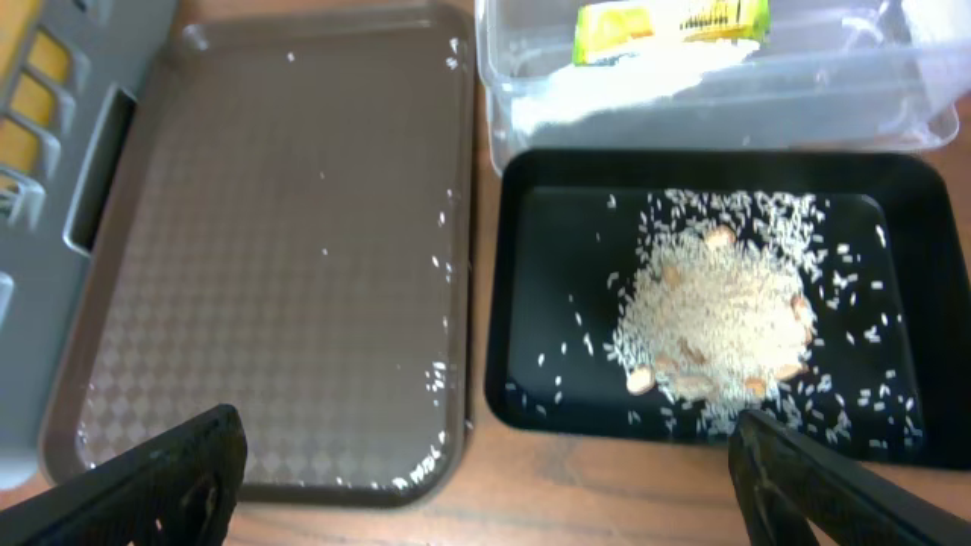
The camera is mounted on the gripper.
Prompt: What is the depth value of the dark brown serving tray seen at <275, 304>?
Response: 37 cm.

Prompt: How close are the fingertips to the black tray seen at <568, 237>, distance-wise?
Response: 27 cm.

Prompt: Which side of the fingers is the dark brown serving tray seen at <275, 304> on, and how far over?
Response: Left by 15 cm.

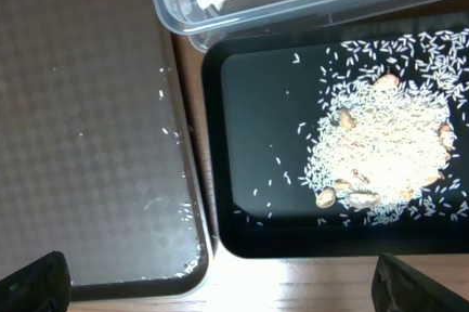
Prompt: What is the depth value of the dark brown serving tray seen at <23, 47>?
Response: 34 cm.

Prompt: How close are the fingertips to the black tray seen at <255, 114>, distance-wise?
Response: 24 cm.

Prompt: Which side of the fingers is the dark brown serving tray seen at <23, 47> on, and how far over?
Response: Left by 19 cm.

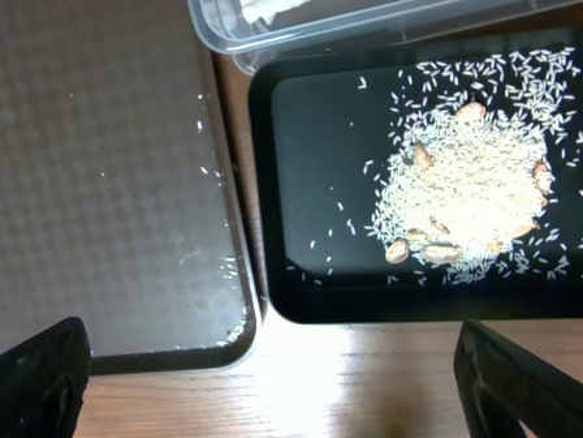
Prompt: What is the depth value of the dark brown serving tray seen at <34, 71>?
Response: 34 cm.

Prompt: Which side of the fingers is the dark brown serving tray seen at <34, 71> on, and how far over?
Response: Left by 19 cm.

